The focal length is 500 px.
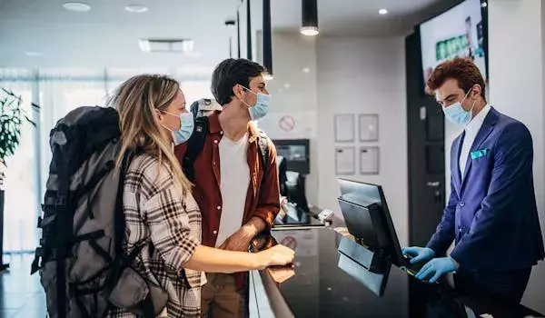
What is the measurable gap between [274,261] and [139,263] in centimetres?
48

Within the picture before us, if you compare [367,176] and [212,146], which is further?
[367,176]

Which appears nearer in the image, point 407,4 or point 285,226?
point 285,226

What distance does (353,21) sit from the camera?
516 centimetres

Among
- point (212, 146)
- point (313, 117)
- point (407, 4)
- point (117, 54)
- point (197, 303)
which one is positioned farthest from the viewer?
point (117, 54)

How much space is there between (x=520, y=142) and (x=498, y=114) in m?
0.20

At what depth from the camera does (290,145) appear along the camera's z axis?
5.50 metres

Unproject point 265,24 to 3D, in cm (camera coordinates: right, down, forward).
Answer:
(-4, -85, 314)

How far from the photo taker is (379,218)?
69.7 inches

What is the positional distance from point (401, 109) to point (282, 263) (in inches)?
175

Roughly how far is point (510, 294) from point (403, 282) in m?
0.62

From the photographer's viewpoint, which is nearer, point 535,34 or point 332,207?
point 535,34

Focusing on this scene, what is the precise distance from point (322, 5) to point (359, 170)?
2004mm

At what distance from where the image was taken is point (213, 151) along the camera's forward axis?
196 cm

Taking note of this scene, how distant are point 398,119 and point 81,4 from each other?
3570 millimetres

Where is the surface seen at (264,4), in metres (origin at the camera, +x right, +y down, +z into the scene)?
(-0.05, -0.97, 3.12)

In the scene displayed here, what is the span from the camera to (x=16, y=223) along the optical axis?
25.3ft

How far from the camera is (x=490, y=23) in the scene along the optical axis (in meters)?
3.09

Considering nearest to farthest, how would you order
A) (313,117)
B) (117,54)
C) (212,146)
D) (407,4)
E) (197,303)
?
(197,303)
(212,146)
(407,4)
(313,117)
(117,54)

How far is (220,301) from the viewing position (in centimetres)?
170

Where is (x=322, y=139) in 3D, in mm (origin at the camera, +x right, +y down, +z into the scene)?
(578, -224, 5684)

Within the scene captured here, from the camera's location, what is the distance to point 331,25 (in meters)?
5.29

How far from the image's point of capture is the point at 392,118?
577 centimetres
